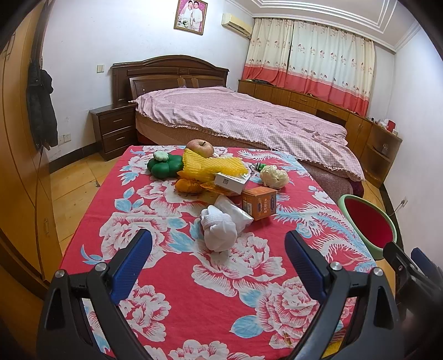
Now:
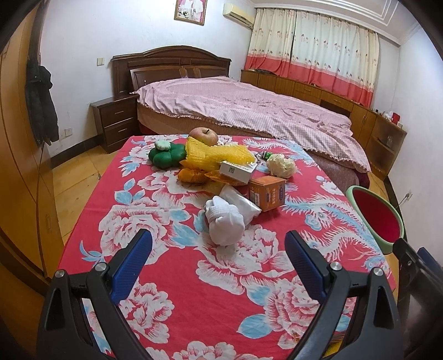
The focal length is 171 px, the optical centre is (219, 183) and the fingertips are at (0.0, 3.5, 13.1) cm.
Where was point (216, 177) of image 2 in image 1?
[211, 188]
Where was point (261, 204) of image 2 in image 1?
[253, 213]
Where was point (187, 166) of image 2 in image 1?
[184, 176]
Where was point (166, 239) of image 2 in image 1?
[163, 245]
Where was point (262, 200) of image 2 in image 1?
[254, 209]
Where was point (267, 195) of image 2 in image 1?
[259, 205]
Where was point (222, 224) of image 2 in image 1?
[216, 231]
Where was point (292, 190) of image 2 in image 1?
[284, 200]
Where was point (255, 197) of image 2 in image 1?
[248, 206]
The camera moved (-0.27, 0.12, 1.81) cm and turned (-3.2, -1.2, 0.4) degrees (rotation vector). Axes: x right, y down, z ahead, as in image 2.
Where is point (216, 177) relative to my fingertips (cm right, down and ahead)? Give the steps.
In image 1: (211, 188)
Lens distortion: small
Without the rotation = (211, 188) rotated by (3.2, 1.2, -0.4) degrees = (215, 178)
Shift in x = 215 - 216 = -1 px, too small to triangulate
Estimated depth ≈ 27.3 cm
Right of the camera = (x - centre x) * depth / focal length = (216 - 219) * 27.3 / 171 = -0.5 cm
Down from the camera = (y - centre y) * depth / focal length = (177 - 183) * 27.3 / 171 = -1.0 cm
Offset = (right, down, depth) - fingertips = (-0.5, -1.0, 27.3) - (0.0, 3.5, 13.1) = (-0.5, -4.5, 14.2) cm
Between the fingers? no
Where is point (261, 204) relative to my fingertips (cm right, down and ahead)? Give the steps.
In image 1: (253, 213)
Lens distortion: small
Without the rotation = (253, 213) rotated by (3.2, 1.2, -0.4) degrees = (257, 203)
Shift in x = 257 - 261 = -4 px, too small to triangulate
Estimated depth ≈ 25.7 cm
Right of the camera ≈ 6.6 cm
Down from the camera ≈ 3.3 cm
Offset = (right, down, depth) - fingertips = (6.6, 3.3, 25.7) - (0.0, 3.5, 13.1) = (6.6, -0.2, 12.6) cm
Between the fingers? no
